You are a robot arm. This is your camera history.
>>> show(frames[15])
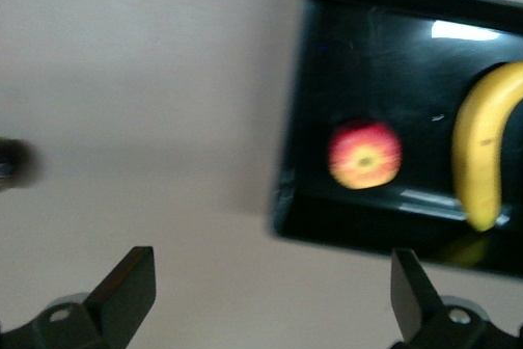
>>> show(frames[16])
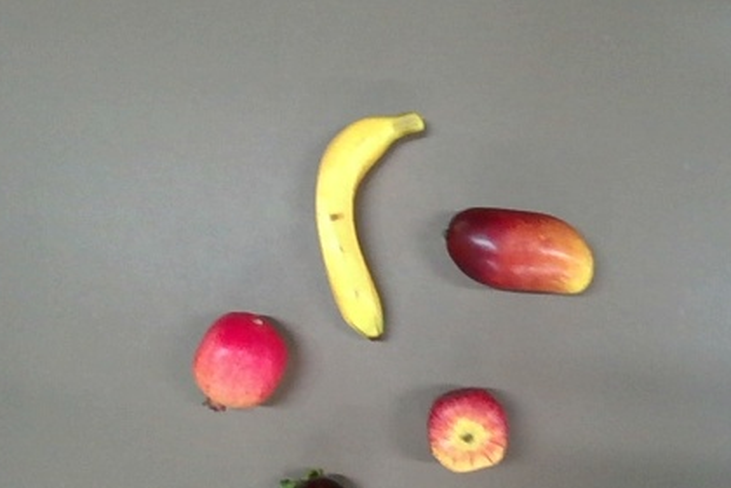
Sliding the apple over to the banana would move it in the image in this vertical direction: up.
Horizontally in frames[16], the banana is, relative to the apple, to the left.
